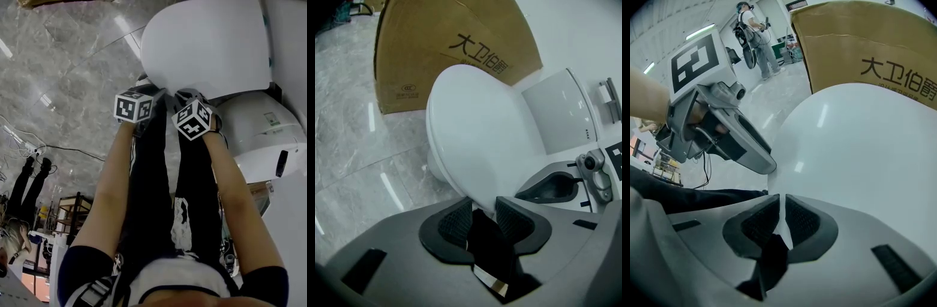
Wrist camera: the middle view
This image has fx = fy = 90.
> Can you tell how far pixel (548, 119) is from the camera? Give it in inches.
11.7in, roughly.
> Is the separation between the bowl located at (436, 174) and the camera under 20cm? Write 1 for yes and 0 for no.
0
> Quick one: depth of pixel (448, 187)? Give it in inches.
It's roughly 18.9in from the lens.
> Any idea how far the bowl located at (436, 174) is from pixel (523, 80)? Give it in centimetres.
They're about 85.6cm apart.
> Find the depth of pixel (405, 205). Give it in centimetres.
The depth is 34.2cm.
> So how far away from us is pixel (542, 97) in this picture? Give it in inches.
11.3in or so.
